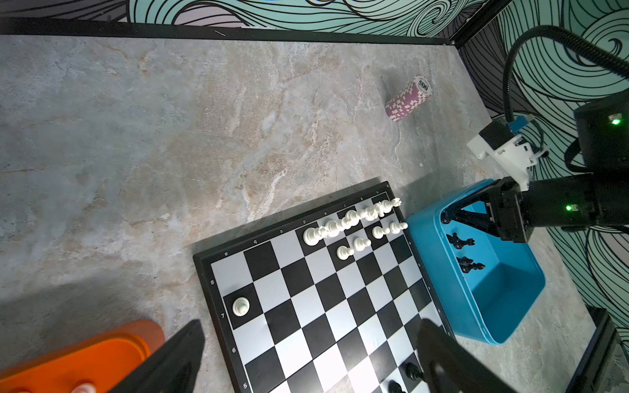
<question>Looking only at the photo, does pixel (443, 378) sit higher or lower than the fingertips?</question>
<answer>Pixel (443, 378) is lower in the photo.</answer>
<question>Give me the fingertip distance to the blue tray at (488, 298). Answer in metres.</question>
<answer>Measured from the fingertips, the blue tray is 0.436 meters away.</answer>
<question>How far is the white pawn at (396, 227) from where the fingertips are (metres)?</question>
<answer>The gap from the gripper tips to the white pawn at (396, 227) is around 0.254 meters.</answer>
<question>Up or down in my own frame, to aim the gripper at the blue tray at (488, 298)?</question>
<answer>In gripper coordinates, pointing straight at the blue tray at (488, 298) requires the gripper to move down.</answer>
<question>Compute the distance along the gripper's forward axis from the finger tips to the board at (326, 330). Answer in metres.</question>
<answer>The approach-axis offset between the TCP and the board is 0.101 meters.</answer>
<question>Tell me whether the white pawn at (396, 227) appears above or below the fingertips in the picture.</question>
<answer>In the picture, the white pawn at (396, 227) is above the fingertips.</answer>
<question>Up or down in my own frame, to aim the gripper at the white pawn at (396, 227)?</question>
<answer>In the gripper's own frame, the vertical direction toward the white pawn at (396, 227) is down.</answer>
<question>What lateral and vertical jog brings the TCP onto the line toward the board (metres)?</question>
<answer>Relative to where the gripper currently aims, the board lies 0.021 meters right and 0.146 meters down.</answer>
